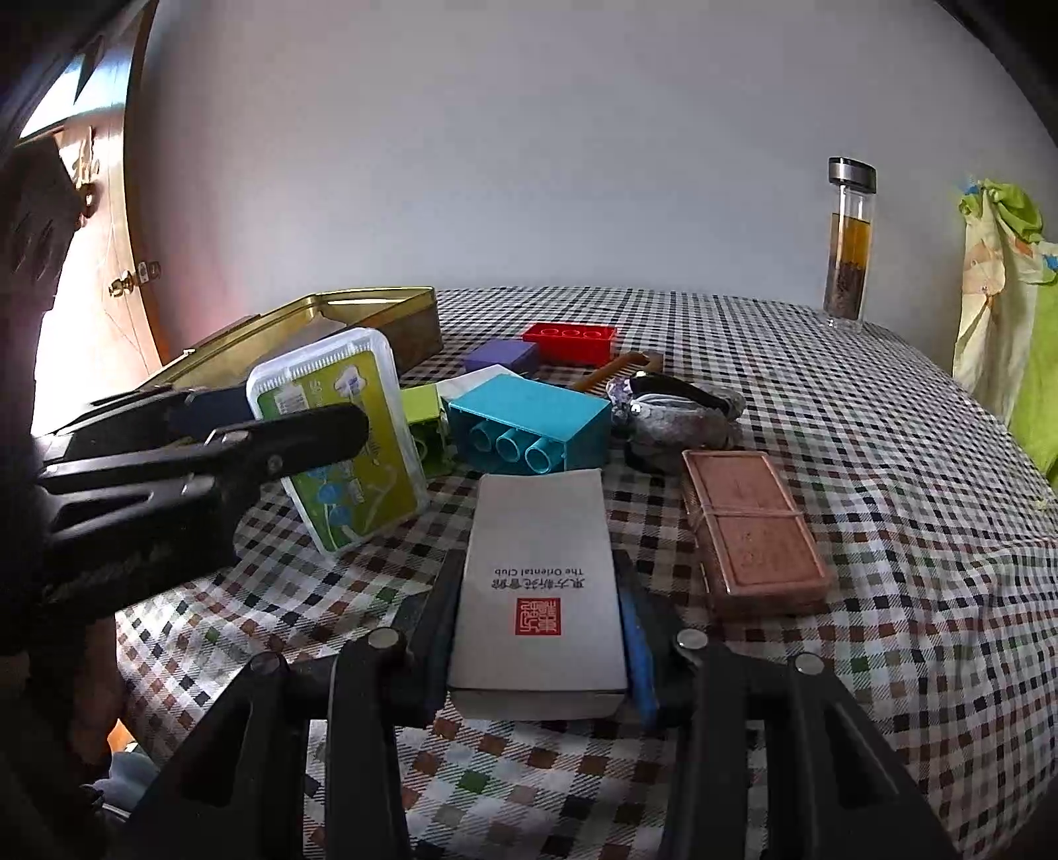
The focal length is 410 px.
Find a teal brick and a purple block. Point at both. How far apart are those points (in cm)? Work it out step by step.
Teal brick: at (529, 430), depth ≈ 15.7 cm
Purple block: at (503, 358), depth ≈ 25.1 cm
Gap in the image plane ≈ 5.5 cm
Depth gap = 25.1 − 15.7 = 9.4 cm
Total distance = √(gap in the image plane² + depth gap²) = √(5.5² + 9.4²) = 10.9 cm
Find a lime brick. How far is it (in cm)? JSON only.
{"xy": [427, 424], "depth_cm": 17.6}
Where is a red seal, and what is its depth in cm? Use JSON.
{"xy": [538, 618], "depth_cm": 9.3}
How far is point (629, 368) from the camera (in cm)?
24.5
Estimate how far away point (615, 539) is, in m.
0.146
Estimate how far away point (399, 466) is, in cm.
14.7
